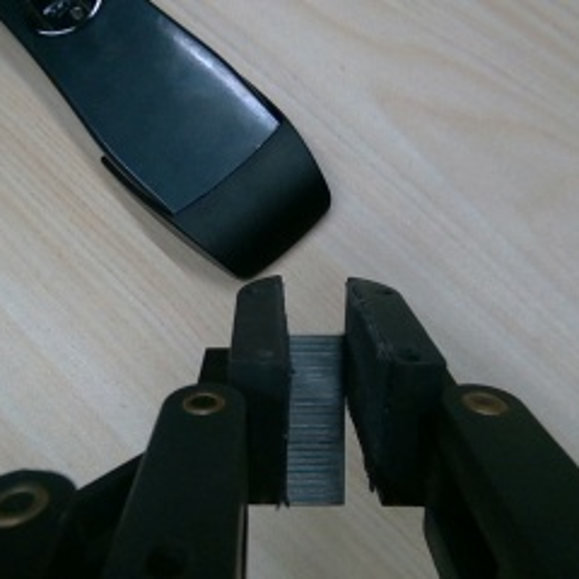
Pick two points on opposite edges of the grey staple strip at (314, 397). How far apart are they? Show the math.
Real size ≈ 2.9 cm
Edge pixels: (314, 336), (314, 505)
Apparent size = 505 − 336 = 169 px
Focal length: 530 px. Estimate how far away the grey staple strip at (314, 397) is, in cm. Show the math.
Depth = focal length × real size / apparent size = 530 × 2.9 / 169 = 9.1 cm
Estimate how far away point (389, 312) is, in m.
0.088
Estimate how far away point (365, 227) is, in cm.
16.1
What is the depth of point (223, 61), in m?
0.163
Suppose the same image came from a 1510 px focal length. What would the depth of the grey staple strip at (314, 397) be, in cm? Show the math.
Depth = focal length × real size / apparent size = 1510 × 2.9 / 169 = 25.9 cm
